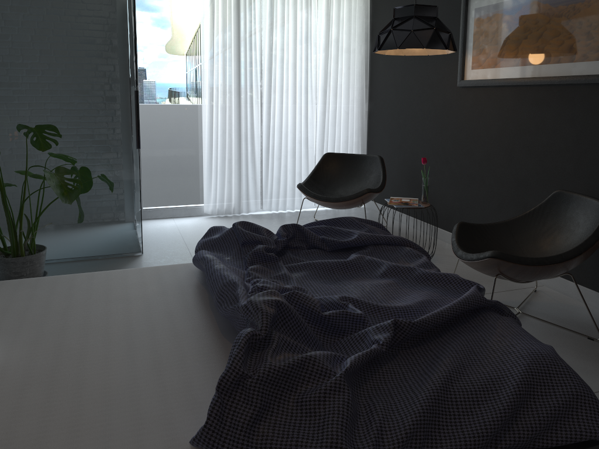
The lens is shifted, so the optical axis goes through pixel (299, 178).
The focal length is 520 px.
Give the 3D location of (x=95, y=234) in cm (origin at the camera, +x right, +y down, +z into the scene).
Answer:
(-155, 42, 391)

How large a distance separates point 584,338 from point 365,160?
2.70 m

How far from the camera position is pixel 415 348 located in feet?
5.08

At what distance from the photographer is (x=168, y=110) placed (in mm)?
5165

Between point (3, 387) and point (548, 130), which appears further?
point (548, 130)

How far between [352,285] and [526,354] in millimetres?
680

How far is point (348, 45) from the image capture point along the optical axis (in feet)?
18.2

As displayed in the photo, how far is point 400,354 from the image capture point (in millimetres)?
1519

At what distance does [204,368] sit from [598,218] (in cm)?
232

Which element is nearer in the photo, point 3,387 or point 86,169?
point 3,387

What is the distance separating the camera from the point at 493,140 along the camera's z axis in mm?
3884

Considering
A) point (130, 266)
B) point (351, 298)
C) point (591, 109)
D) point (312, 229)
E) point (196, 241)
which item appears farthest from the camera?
point (196, 241)

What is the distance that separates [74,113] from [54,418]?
286cm

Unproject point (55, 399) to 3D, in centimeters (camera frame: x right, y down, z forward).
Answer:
(-64, 58, 136)

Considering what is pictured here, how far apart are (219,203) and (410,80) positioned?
2.28 metres

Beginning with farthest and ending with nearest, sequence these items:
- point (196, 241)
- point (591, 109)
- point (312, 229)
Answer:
point (196, 241) → point (591, 109) → point (312, 229)

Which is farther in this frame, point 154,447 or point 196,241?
point 196,241

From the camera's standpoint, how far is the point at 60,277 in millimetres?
2263

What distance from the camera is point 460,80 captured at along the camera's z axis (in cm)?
417

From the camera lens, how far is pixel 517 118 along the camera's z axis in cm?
365

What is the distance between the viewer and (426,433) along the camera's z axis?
125 cm

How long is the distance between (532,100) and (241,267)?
2.46 m

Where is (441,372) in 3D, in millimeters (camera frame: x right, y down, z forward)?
(380, 519, 1383)
